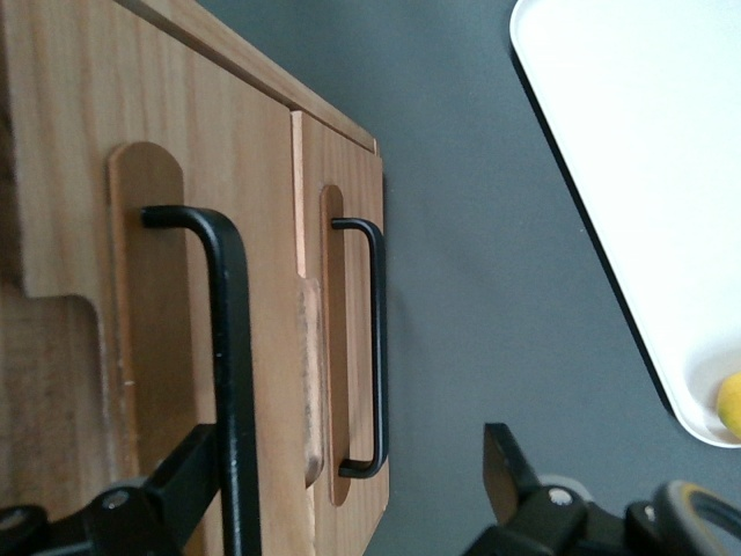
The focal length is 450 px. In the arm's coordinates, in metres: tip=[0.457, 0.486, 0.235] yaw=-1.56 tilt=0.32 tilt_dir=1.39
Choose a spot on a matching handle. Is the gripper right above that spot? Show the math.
Matching handle: pixel (378, 348)
Going straight down, the gripper lands at: (455, 317)
Error right in the picture ≈ -0.028 m
Error up in the picture ≈ 0.001 m
Picture right, in the arm's axes = (cos(yaw), sin(yaw)) = (cos(-1.56), sin(-1.56)) = (0.011, -1.000)
Picture up, in the arm's axes = (-sin(yaw), cos(yaw)) = (1.000, 0.011)
Move = error right · picture right + error up · picture up = -0.028 · (0.011, -1.000) + 0.001 · (1.000, 0.011) = (0.001, 0.028) m
Target = tip + move = (0.457, 0.486) + (0.001, 0.028) = (0.458, 0.514) m
Distance to move = √(0.001² + 0.028²) = 0.028 m
Lined up (within 0.02 m)? 0.028 ≥ 0.02, so no
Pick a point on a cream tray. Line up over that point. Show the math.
Cream tray: pixel (625, 139)
Going straight down, the gripper lands at: (455, 317)
Error right in the picture ≈ 0.135 m
Error up in the picture ≈ 0.143 m
Picture right, in the arm's axes = (cos(yaw), sin(yaw)) = (cos(-1.56), sin(-1.56)) = (0.011, -1.000)
Picture up, in the arm's axes = (-sin(yaw), cos(yaw)) = (1.000, 0.011)
Move = error right · picture right + error up · picture up = 0.135 · (0.011, -1.000) + 0.143 · (1.000, 0.011) = (0.144, -0.133) m
Target = tip + move = (0.457, 0.486) + (0.144, -0.133) = (0.601, 0.353) m
Distance to move = √(0.144² + (-0.133)²) = 0.196 m
Lined up before the move (within 0.02 m)? 0.196 ≥ 0.02, so no
